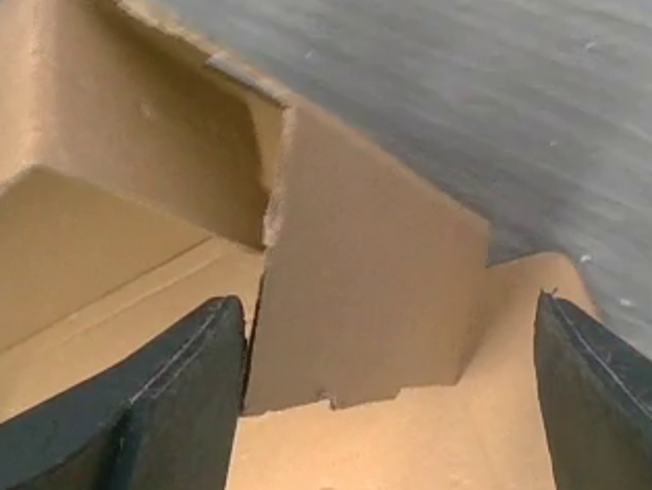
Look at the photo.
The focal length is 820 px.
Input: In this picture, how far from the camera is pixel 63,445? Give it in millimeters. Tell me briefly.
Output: The range from the camera to pixel 63,445 is 84 mm.
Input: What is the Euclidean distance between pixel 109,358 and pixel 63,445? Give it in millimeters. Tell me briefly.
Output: Pixel 109,358 and pixel 63,445 are 303 mm apart.
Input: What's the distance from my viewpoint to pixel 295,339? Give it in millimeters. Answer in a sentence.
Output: In this image, the depth of pixel 295,339 is roughly 184 mm.
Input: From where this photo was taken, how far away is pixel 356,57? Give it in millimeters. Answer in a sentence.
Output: From the look of it, pixel 356,57 is 349 mm from the camera.
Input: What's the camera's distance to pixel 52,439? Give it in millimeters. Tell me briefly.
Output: The camera is separated from pixel 52,439 by 86 mm.
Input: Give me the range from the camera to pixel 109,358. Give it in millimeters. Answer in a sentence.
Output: From the viewpoint of this photo, pixel 109,358 is 377 mm away.
